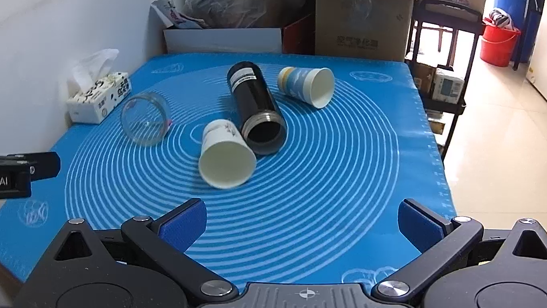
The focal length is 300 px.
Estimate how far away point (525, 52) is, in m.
1.890
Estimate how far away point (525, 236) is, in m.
0.073
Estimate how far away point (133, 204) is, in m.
0.333
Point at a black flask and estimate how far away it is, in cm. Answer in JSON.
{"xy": [257, 107], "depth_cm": 40.6}
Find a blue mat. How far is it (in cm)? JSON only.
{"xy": [328, 191], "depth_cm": 36.2}
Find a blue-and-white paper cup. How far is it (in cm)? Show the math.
Location: (308, 86)
Endpoints: (278, 87), (334, 88)
Size in the image = √((334 − 278)² + (88 − 87)²) = 56 px
Real size ≈ 10.0 cm
Depth = focal length × real size / size in the image = 300 × 10.0 / 56 = 53.6 cm
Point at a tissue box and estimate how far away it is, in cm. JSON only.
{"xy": [100, 99], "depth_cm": 47.5}
